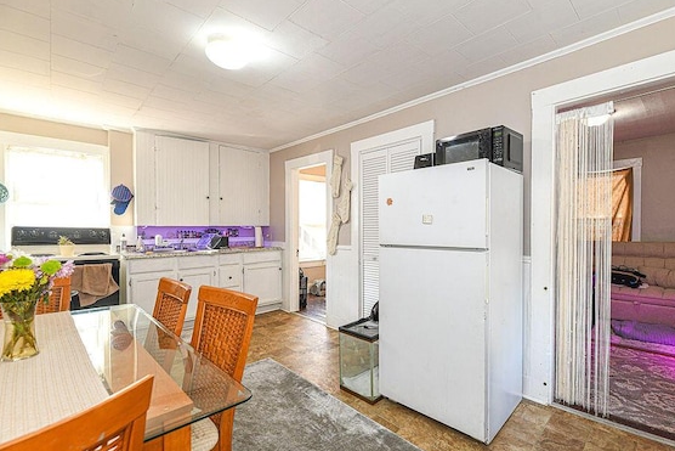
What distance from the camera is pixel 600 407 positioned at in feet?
7.02

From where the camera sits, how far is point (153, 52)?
7.71 feet

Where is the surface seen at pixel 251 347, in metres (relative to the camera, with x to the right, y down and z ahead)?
(-0.92, 1.32, 3.58)

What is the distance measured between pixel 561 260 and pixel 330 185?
262 cm

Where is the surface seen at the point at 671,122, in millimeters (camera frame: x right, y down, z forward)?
(4142, -1274, 3949)

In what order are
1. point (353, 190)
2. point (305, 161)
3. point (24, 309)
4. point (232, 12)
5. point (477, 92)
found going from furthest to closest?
point (305, 161)
point (353, 190)
point (477, 92)
point (232, 12)
point (24, 309)

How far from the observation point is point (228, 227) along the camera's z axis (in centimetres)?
520

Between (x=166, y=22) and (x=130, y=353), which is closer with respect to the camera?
(x=130, y=353)

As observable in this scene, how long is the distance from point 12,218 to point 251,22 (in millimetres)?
3585

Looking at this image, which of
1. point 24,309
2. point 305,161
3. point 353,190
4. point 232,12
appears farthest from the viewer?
point 305,161

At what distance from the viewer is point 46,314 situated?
2040 mm

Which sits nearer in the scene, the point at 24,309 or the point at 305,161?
the point at 24,309

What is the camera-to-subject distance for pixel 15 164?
3696 millimetres

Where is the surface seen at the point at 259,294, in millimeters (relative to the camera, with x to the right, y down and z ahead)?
(-1124, 1006, 4779)

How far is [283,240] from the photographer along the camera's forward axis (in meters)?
5.07

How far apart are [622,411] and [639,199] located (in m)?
3.87

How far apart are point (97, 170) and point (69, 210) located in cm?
56

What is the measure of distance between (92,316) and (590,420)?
3.30 meters

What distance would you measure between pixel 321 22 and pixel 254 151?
11.3 feet

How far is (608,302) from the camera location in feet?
7.00

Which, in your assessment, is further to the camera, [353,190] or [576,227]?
[353,190]

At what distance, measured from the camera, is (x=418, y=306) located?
2.23m

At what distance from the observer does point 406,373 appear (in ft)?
7.49
